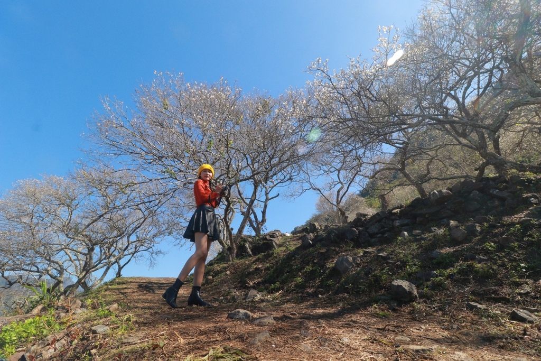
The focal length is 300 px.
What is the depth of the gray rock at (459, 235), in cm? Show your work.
Edges: (449, 234), (467, 234)
Real size: about 28.0 cm
Size in the image = 467 - 449 = 18 px
Distance from the camera = focal length * real size / size in the image = 300 * 28.0 / 18 = 466.7 cm
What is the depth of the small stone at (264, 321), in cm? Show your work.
Edges: (252, 322), (274, 320)
Real size: about 22.0 cm
Size in the image = sqrt((274 - 252)^2 + (322 - 320)^2) = 22 px
Distance from the camera = focal length * real size / size in the image = 300 * 22.0 / 22 = 300.0 cm
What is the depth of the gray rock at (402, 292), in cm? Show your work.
Edges: (390, 291), (417, 291)
Real size: about 32.5 cm
Size in the image = 417 - 390 = 27 px
Distance from the camera = focal length * real size / size in the image = 300 * 32.5 / 27 = 361.1 cm
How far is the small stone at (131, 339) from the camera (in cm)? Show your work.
Edges: (122, 341), (139, 338)
Real size: about 14.1 cm
Size in the image = sqrt((139 - 122)^2 + (341 - 338)^2) = 17 px
Distance from the camera = focal length * real size / size in the image = 300 * 14.1 / 17 = 248.8 cm
